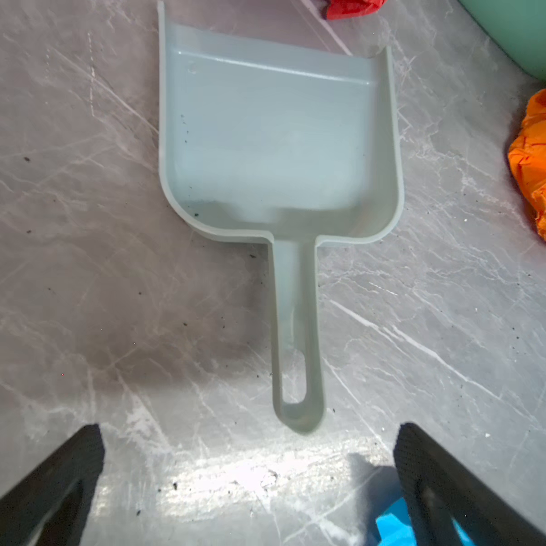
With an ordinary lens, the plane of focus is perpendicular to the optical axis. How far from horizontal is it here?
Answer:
Around 16°.
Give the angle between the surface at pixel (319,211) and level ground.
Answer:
Around 0°.
